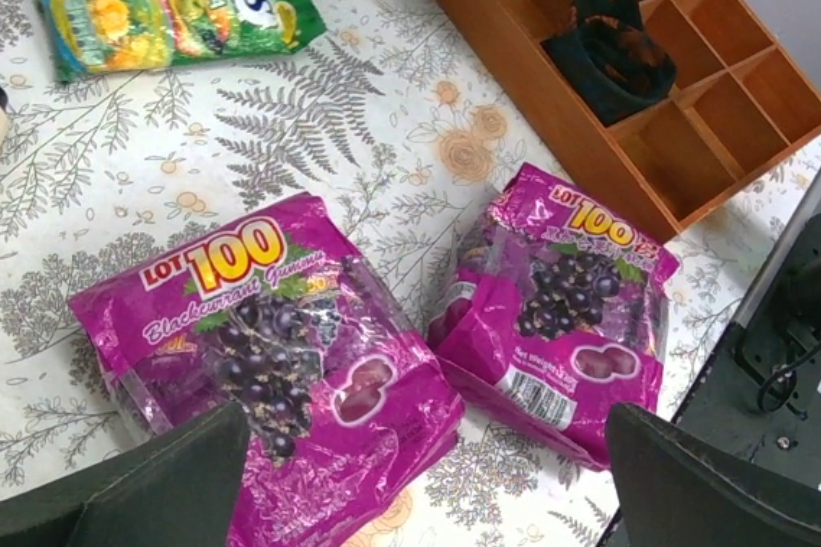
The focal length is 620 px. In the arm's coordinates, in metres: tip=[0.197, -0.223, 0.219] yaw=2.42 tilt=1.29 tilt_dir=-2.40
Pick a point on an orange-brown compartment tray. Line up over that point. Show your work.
Orange-brown compartment tray: pixel (690, 137)
Spot straight below the gripper: (323, 494)
Gap right in the picture ≈ 0.270 m
Gap up in the picture ≈ 0.288 m
Picture right, in the arm's axes = (cos(yaw), sin(yaw)) = (cos(2.42), sin(2.42)) = (-0.751, 0.661)
Picture up, in the arm's axes = (-sin(yaw), cos(yaw)) = (-0.661, -0.751)
Move = gap right · picture right + gap up · picture up = 0.270 · (-0.751, 0.661) + 0.288 · (-0.661, -0.751) = (-0.393, -0.038) m
New position = tip + move = (0.197, -0.223) + (-0.393, -0.038) = (-0.196, -0.261) m
Length of the move = √((-0.393)² + (-0.038)²) = 0.395 m
Lined up before the move (within 0.02 m)? 0.395 ≥ 0.02, so no
